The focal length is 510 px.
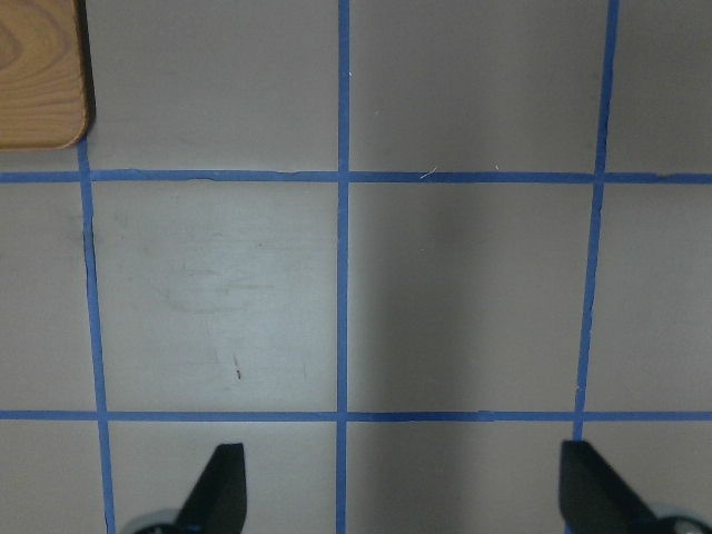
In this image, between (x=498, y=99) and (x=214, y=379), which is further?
(x=214, y=379)

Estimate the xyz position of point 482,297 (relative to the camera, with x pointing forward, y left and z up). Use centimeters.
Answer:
(50.1, -11.8, -3.1)

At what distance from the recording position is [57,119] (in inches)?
18.35

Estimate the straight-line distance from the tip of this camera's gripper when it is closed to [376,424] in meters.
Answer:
0.375

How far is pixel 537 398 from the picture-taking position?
1.700ft

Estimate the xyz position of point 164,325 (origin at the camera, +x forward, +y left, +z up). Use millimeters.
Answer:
(502, 192, -58)

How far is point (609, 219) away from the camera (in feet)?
1.608

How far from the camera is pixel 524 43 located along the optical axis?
0.463m

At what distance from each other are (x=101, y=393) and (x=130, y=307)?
95 mm

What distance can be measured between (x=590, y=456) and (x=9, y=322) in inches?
21.44

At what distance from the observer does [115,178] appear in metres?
0.479

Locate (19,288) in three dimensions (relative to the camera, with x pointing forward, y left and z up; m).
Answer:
(0.495, 0.329, -0.022)

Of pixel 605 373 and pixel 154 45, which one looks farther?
pixel 605 373

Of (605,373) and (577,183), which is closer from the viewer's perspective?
(577,183)

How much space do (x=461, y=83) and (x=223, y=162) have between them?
9.07 inches

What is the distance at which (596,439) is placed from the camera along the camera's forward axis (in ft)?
1.726

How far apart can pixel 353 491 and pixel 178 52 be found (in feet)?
1.503

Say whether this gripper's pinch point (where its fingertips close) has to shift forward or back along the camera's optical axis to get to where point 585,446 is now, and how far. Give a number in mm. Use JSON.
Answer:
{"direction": "back", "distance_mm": 22}

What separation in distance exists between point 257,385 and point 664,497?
441 mm

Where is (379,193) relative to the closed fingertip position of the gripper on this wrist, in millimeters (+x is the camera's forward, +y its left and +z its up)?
(323, -6, 127)

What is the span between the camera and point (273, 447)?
1.719 ft

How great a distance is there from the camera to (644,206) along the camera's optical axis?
19.22 inches

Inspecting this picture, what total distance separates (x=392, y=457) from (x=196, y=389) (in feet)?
0.688

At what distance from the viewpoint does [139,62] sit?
463 mm

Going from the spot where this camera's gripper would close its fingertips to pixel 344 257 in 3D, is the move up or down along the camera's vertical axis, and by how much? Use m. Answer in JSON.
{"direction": "up", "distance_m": 0.067}
